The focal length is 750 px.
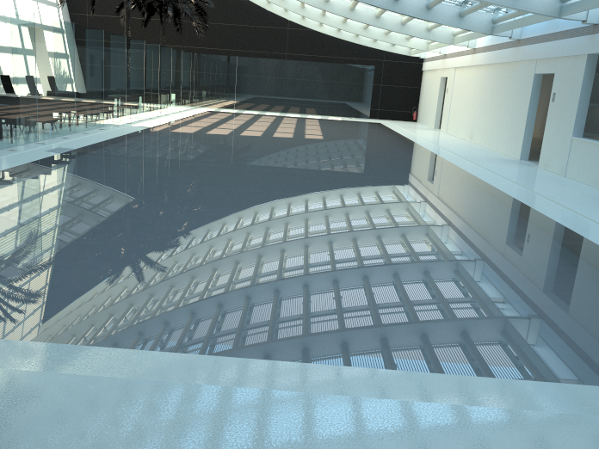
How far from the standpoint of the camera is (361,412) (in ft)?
12.9

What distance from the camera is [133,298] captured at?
5829mm

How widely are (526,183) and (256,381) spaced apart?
1246 cm

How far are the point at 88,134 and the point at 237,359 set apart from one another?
52.7 feet

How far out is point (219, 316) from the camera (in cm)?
552

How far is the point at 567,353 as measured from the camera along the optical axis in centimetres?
530

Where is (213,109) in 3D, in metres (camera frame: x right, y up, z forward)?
(-4.43, 5.83, 39.77)

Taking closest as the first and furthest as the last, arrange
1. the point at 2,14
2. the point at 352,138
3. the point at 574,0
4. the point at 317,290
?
the point at 317,290, the point at 2,14, the point at 574,0, the point at 352,138

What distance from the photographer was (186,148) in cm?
1834

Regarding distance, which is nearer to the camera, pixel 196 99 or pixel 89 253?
pixel 89 253

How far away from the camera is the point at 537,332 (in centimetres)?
576

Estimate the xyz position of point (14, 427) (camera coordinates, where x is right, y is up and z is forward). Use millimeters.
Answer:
(-1359, -957, 3429)

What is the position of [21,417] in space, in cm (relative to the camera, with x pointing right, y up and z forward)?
(-136, -94, 353)

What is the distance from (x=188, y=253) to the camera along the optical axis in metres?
7.49

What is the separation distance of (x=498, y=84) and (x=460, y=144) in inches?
94.2

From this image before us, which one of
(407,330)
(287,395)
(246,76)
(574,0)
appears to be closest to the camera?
(287,395)

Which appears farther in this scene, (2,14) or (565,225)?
(2,14)

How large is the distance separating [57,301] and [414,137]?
2436 centimetres

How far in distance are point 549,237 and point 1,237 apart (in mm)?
6671

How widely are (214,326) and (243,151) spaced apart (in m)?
13.5

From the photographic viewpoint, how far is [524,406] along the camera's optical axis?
13.9 ft

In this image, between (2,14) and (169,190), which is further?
(2,14)

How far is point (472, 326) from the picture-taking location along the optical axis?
5.78 metres
